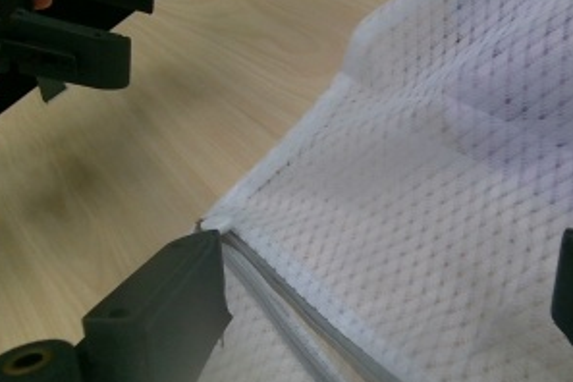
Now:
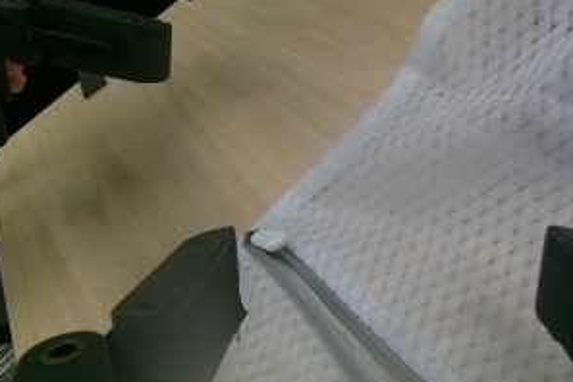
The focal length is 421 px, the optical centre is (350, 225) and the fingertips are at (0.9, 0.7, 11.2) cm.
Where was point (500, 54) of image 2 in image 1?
[417, 63]
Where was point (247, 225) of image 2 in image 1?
[198, 214]
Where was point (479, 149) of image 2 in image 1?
[395, 142]
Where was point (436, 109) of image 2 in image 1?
[364, 109]
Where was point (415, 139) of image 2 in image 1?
[345, 135]
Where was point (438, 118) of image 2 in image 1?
[364, 117]
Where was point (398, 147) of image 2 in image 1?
[331, 143]
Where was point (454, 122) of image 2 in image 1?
[375, 120]
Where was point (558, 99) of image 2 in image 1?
[455, 99]
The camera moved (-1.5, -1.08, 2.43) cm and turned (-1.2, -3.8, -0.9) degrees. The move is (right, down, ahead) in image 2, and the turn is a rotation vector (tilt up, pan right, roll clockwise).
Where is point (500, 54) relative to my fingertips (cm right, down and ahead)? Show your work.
Same point in image 1: (417, 63)
Lens distortion: small
With the camera's turn undone = (417, 63) rotated by (1.2, 3.8, 0.9) degrees = (449, 52)
Shift in x = 449 - 500 = -51 px
Pixels from centre = 449 - 350 = 99 px
Depth = (focal length * move right - pixels from centre * move ahead) / shift = (421 * (-1.5) - 99 * 2.43) / (-51) = (-631.5 - 240.57) / (-51) = -872.07 / (-51) = 17.1 cm
Right of the camera = (x - centre x) * depth / focal length = (500 - 350) * 17.1 / 421 = 6.1 cm
Down from the camera = (y - centre y) * depth / focal length = (54 - 225) * 17.1 / 421 = -6.9 cm
Offset = (right, down, depth) - fingertips = (6.1, -6.9, 17.1) - (0.9, 0.7, 11.2) = (5.2, -7.6, 5.9) cm
If I closed now, would that point be between the fingertips? no
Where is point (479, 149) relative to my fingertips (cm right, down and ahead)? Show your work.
Same point in image 1: (395, 142)
Lens distortion: small
With the camera's turn undone = (395, 142) rotated by (1.2, 3.8, 0.9) degrees = (425, 133)
Shift in x = 425 - 479 = -54 px
Pixels from centre = 425 - 350 = 75 px
Depth = (focal length * move right - pixels from centre * move ahead) / shift = (421 * (-1.5) - 75 * 2.43) / (-54) = (-631.5 - 182.25) / (-54) = -813.75 / (-54) = 15.1 cm
Right of the camera = (x - centre x) * depth / focal length = (479 - 350) * 15.1 / 421 = 4.6 cm
Down from the camera = (y - centre y) * depth / focal length = (149 - 225) * 15.1 / 421 = -2.7 cm
Offset = (right, down, depth) - fingertips = (4.6, -2.7, 15.1) - (0.9, 0.7, 11.2) = (3.7, -3.4, 3.9) cm
If I closed now, would that point be between the fingertips? no
